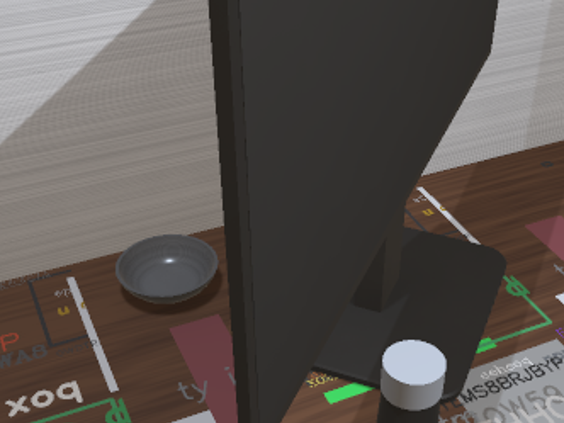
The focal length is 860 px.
Checking the monitor at (345, 118) against the bowl at (167, 267), the one with less depth is the monitor.
The depth of the point at (238, 2) is 33.5 cm.
The range offset of the point at (439, 345) beyond the point at (355, 43) is 23.9 cm.
Along the camera's viewing axis, the point at (209, 371) is 71.5 cm out.
The estimated depth of the point at (464, 29) from the camera is 76.8 cm.
The distance between the lens and the point at (381, 313) is 75.6 cm.
The estimated depth of the point at (206, 250) from the camera is 81.5 cm.
